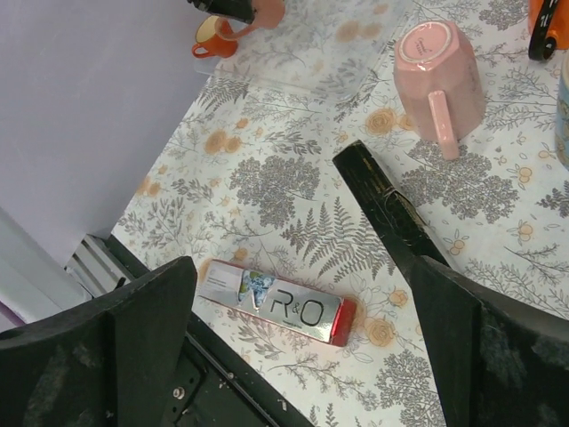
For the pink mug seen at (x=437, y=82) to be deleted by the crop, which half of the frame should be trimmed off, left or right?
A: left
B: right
B
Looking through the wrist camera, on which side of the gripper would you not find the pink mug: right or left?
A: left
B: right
A
